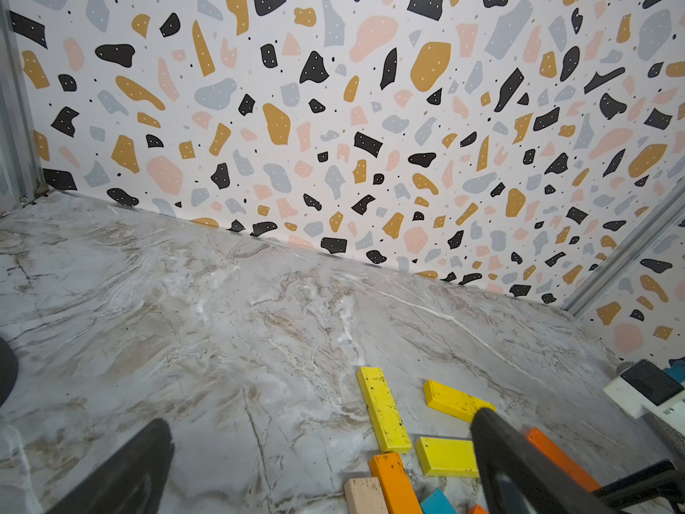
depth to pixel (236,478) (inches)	9
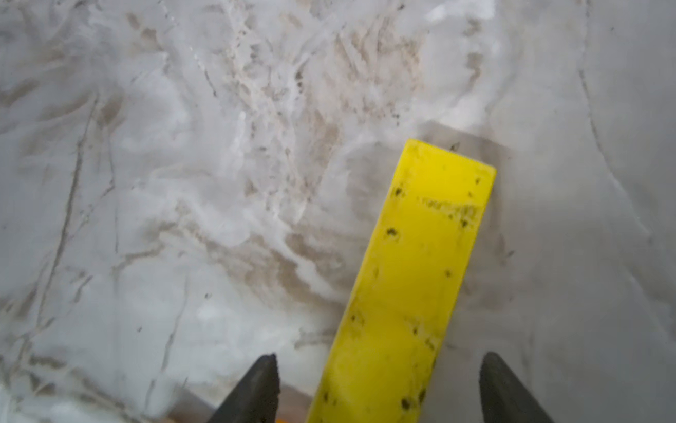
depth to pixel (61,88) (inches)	7
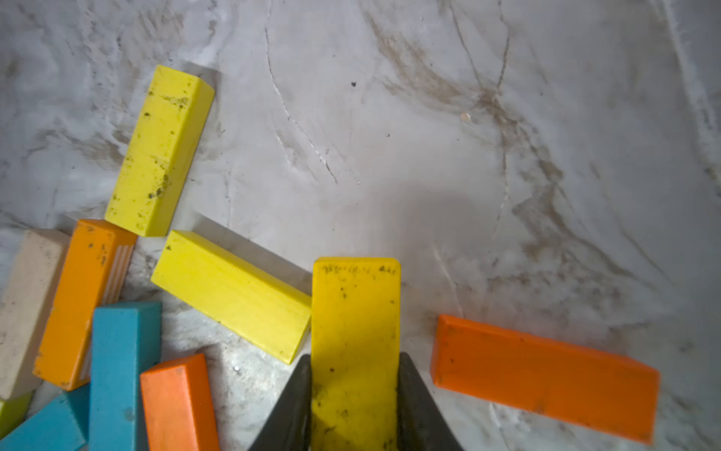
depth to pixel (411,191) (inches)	5
